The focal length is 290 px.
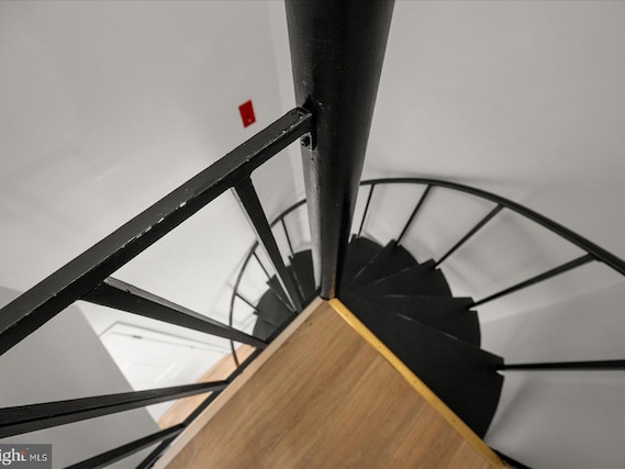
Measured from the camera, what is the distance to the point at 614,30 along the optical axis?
2.78ft

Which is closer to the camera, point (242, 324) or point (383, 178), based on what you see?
point (383, 178)

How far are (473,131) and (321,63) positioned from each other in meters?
1.30

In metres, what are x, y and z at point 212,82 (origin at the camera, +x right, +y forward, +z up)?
(-0.50, 1.51, 0.76)

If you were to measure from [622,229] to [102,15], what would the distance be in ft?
6.82

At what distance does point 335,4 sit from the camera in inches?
11.3

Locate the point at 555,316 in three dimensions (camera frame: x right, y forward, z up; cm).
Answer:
(127, 147, -43)

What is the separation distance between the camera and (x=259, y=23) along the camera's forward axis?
5.04ft

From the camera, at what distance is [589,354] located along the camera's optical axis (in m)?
1.19

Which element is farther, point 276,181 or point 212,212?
point 276,181

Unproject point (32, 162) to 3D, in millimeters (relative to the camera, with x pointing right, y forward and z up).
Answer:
(-984, 1090, 255)

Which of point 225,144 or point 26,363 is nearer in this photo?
point 26,363

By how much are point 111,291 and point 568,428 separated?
5.14 feet

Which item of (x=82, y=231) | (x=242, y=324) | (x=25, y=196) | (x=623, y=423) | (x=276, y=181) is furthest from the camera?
(x=242, y=324)

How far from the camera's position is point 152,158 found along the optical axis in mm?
1467

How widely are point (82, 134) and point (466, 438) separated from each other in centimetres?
175

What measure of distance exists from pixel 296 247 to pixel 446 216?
2.23 metres

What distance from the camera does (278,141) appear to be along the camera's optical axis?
432 mm

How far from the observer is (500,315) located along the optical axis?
6.58 feet

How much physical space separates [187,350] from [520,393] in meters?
2.99

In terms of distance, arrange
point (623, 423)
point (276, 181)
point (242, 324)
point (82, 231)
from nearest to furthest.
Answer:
point (623, 423)
point (82, 231)
point (276, 181)
point (242, 324)

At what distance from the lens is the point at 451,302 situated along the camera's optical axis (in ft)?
5.73

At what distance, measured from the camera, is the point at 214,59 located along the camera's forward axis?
57.1 inches
